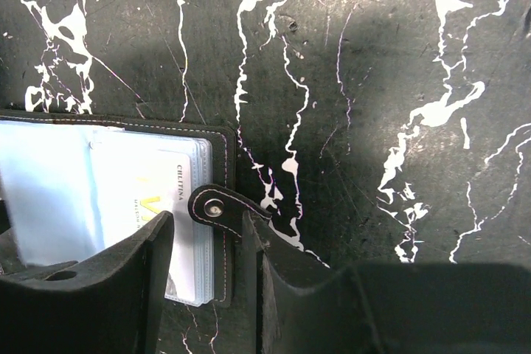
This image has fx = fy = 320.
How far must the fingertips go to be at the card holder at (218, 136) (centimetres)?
3.8
